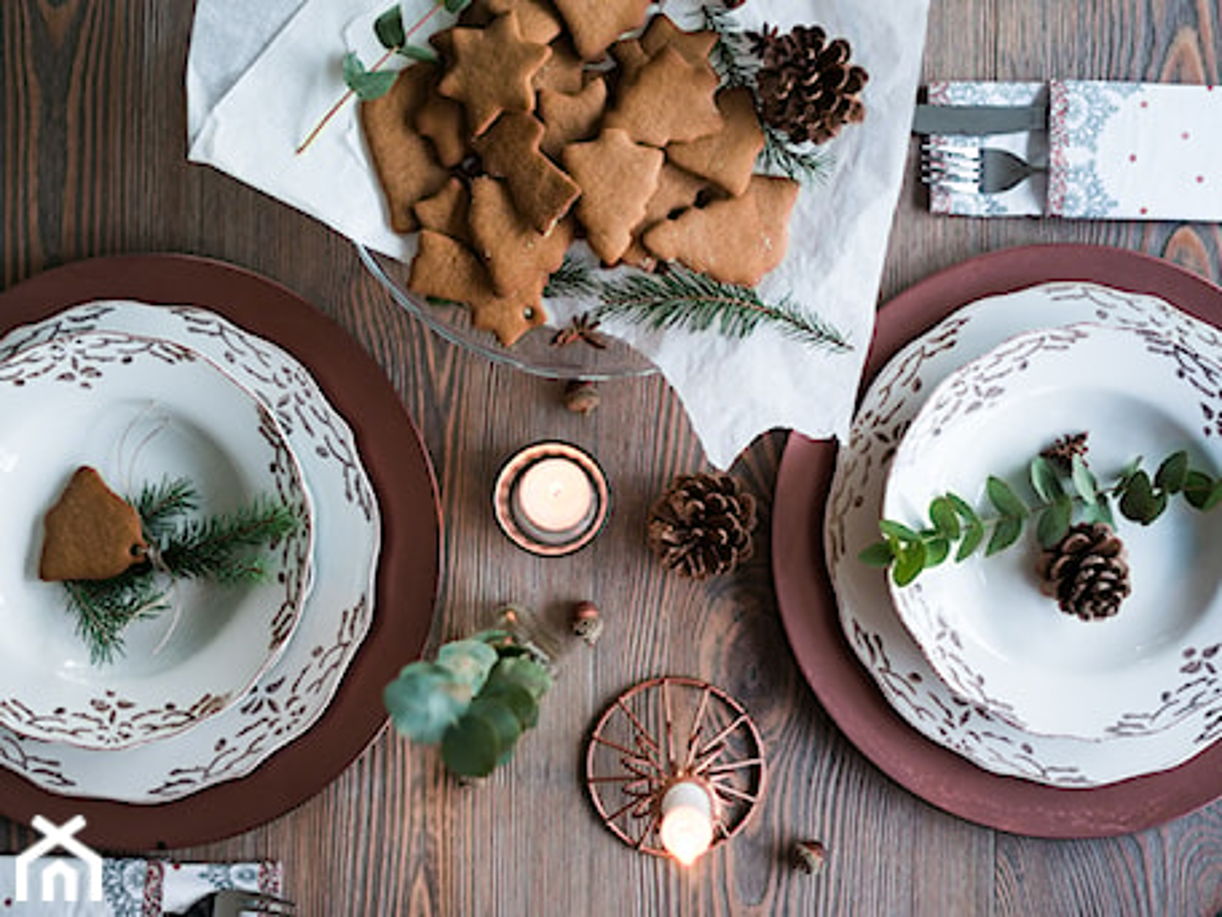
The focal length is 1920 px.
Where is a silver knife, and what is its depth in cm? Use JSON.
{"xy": [979, 119], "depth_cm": 115.0}
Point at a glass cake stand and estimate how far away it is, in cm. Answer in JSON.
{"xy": [523, 349], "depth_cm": 106.2}
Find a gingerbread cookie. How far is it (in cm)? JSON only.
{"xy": [403, 146], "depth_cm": 97.4}
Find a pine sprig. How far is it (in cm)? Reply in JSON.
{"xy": [708, 307], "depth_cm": 100.0}
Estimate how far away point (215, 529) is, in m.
1.106
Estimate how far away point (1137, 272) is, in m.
1.160
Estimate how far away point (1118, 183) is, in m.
1.162
